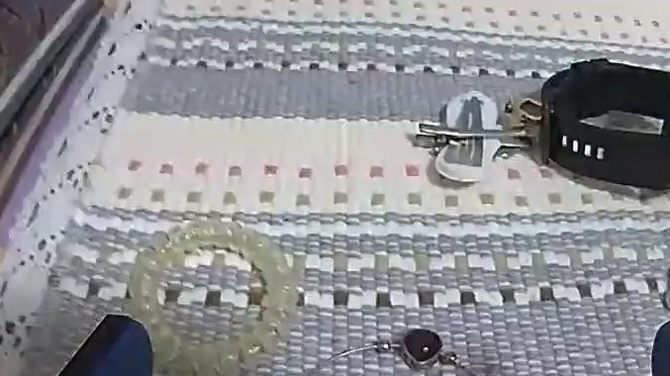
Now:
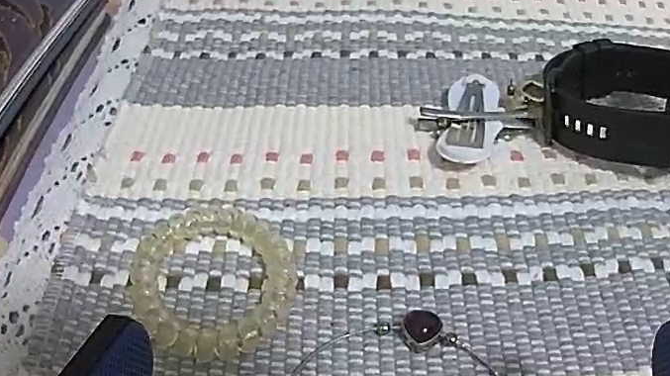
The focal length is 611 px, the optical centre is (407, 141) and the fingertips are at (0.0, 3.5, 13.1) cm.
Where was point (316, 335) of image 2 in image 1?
[317, 352]
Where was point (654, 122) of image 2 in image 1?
[651, 143]
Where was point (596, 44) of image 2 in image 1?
[593, 63]
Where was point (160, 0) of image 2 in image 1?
[157, 5]
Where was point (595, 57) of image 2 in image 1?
[593, 77]
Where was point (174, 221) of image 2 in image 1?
[173, 233]
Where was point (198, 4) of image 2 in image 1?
[195, 11]
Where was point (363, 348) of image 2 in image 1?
[364, 366]
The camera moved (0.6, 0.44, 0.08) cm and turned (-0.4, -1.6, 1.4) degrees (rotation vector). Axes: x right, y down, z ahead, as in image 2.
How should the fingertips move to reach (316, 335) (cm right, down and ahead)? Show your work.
Match in image 1: (317, 352)
Lens distortion: small
Without the rotation = (317, 352) rotated by (0.4, 1.6, -1.4) degrees = (340, 348)
Shift in x = 340 - 316 = 24 px
Pixels from centre = 340 - 407 = -67 px
Depth = (focal length * move right - pixels from centre * move ahead) / shift = (611 * 0.6 - (-67) * 0.08) / 24 = (366.6 - (-5.36)) / 24 = 371.96 / 24 = 15.5 cm
Right of the camera ≈ -2.4 cm
Down from the camera ≈ 5.1 cm
From the fingertips = (right, down, depth) - fingertips = (-2.4, 5.1, 15.5) - (0.0, 3.5, 13.1) = (-2.4, 1.6, 2.4) cm
Is that point where the fingertips would close? no
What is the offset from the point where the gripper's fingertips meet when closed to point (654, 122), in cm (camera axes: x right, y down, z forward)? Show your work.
Match in image 1: (651, 143)
Lens distortion: large, but it has little effect on this depth
Without the rotation = (651, 143) rotated by (0.4, 1.6, -1.4) degrees = (671, 132)
Shift in x = 671 - 654 = 17 px
Pixels from centre = 671 - 407 = 264 px
Depth = (focal length * move right - pixels from centre * move ahead) / shift = (611 * 0.6 - 264 * 0.08) / 17 = (366.6 - 21.12) / 17 = 345.48 / 17 = 20.3 cm
Right of the camera ≈ 8.7 cm
Down from the camera ≈ -0.7 cm
From the fingertips = (right, down, depth) - fingertips = (8.7, -0.7, 20.3) - (0.0, 3.5, 13.1) = (8.7, -4.2, 7.2) cm
Is that point where the fingertips would close? no
